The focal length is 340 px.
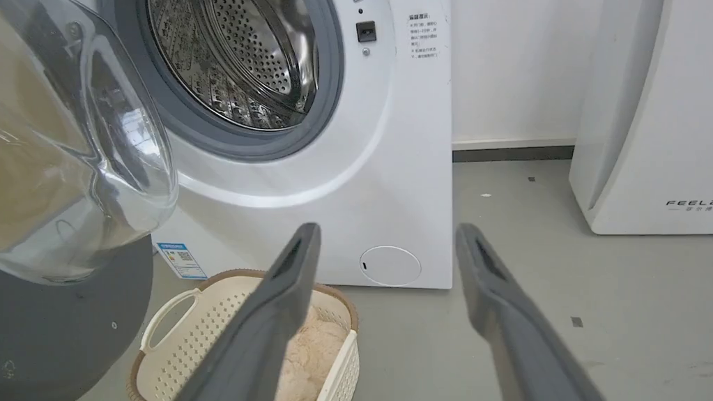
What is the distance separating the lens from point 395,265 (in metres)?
0.620

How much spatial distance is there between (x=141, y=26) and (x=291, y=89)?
0.386m

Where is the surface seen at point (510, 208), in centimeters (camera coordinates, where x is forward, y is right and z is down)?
(83.1, 38.4, 1.8)

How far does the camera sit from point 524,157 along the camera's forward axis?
969 mm

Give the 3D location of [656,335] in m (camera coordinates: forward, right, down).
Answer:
(0.512, 0.495, 0.223)

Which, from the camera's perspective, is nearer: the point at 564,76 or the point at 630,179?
the point at 630,179

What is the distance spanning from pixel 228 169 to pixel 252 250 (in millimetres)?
175

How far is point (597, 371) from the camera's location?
491mm

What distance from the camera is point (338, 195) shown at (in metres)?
0.547

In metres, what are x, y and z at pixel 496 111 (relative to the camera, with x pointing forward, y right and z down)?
(0.910, 0.379, -0.241)

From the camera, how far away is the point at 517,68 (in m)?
0.833

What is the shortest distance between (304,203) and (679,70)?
605 millimetres

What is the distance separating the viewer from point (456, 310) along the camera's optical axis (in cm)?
62.9

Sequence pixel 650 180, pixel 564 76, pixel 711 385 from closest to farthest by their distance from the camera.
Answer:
pixel 711 385, pixel 650 180, pixel 564 76

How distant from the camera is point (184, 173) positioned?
607 mm

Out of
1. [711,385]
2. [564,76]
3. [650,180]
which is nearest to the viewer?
[711,385]

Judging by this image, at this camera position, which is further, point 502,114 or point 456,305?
point 502,114

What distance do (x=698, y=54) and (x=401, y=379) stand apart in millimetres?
659

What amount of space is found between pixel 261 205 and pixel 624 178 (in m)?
0.658

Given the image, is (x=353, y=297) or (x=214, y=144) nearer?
(x=214, y=144)

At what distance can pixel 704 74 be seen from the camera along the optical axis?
1.492 ft

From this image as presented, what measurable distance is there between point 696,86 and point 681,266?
13.66 inches

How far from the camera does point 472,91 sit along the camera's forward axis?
35.05 inches
